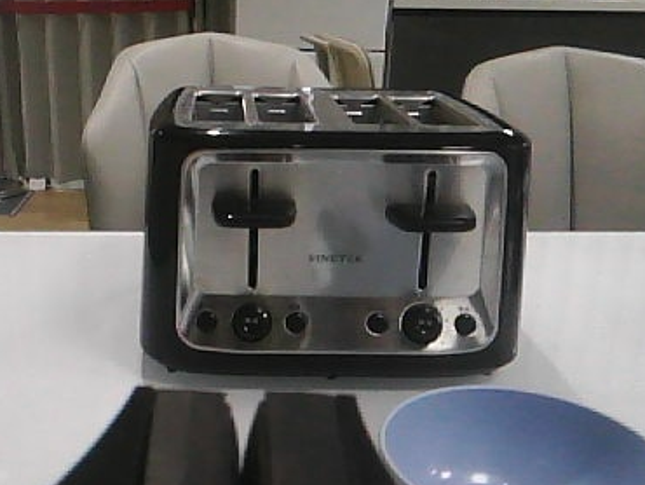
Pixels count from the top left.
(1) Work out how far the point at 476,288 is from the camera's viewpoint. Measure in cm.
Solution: 59.3
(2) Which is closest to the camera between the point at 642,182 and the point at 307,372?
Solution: point at 307,372
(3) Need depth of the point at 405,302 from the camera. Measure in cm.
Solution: 58.8
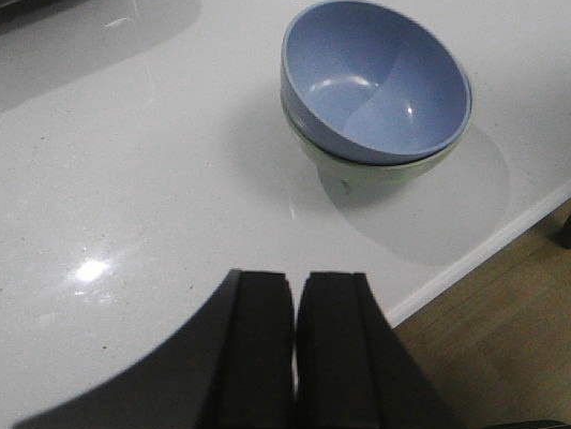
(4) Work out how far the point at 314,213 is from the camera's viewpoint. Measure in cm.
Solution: 37.7
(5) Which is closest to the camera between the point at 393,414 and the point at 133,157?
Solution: point at 393,414
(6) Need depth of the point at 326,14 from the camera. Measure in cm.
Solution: 36.9
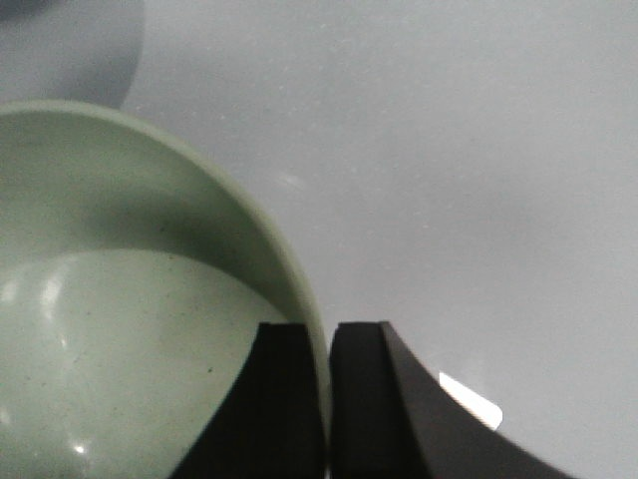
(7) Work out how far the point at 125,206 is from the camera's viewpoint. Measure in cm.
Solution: 15.3
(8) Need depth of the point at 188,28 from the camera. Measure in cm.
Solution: 18.9
